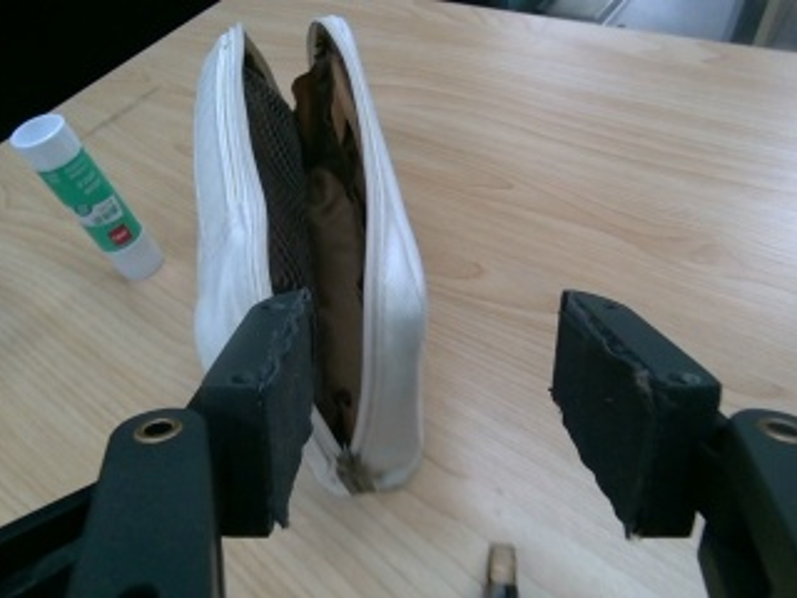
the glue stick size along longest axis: 4 in.
